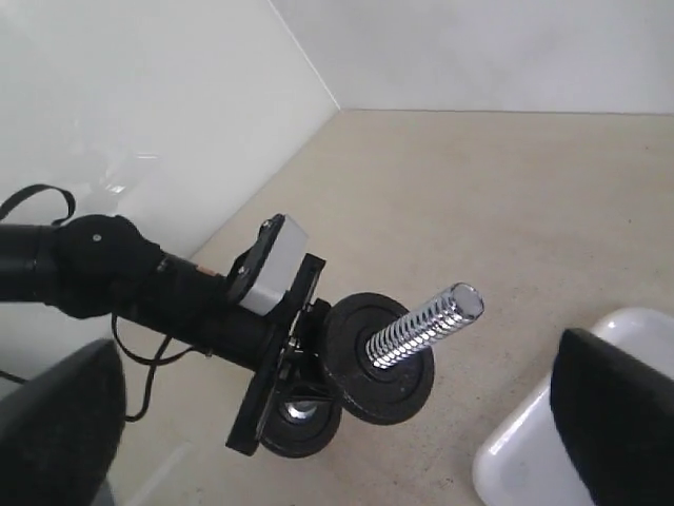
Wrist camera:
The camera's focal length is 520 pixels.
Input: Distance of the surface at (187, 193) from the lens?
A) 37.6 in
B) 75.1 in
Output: A) 37.6 in
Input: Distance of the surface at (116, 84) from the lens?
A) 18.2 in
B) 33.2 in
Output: B) 33.2 in
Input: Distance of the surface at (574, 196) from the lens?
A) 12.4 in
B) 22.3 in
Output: B) 22.3 in
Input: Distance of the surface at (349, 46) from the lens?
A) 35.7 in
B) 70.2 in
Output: A) 35.7 in
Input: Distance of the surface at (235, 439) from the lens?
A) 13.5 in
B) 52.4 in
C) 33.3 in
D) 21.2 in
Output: A) 13.5 in
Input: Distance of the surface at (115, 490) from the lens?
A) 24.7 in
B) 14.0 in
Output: A) 24.7 in
